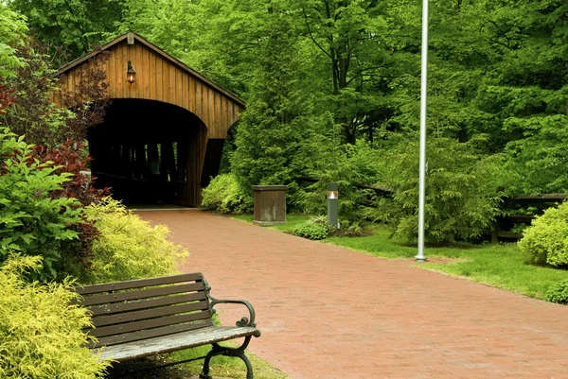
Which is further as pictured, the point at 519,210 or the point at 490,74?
the point at 490,74

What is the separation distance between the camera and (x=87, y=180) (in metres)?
7.17

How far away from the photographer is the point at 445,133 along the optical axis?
16.1m

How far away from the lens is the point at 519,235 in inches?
599

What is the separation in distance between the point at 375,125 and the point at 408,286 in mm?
21297

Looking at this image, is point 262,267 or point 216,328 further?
point 262,267

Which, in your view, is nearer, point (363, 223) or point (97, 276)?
point (97, 276)

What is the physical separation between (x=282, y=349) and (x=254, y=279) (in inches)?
168

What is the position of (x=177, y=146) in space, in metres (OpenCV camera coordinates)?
(-4.63, -1.85, 31.08)

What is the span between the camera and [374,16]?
85.1 ft

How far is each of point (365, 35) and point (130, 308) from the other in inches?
827

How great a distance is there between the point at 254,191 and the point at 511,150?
323 inches

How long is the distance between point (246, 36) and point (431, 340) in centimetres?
2252

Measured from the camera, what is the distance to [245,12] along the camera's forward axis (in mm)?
27312

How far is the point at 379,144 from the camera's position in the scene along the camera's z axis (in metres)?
24.2

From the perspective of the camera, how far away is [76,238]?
6.24 m

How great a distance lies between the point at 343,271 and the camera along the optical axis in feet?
40.9

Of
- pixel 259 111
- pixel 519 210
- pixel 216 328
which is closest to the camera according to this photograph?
pixel 216 328

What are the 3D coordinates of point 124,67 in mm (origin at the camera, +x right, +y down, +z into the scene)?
(-5391, -4128, 24141)

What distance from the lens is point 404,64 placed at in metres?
25.0

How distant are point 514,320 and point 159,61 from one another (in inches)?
725

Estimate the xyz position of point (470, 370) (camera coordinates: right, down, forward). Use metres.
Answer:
(1.70, 1.66, 6.51)

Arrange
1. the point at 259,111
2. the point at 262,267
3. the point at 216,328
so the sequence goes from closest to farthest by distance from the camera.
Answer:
the point at 216,328 → the point at 262,267 → the point at 259,111
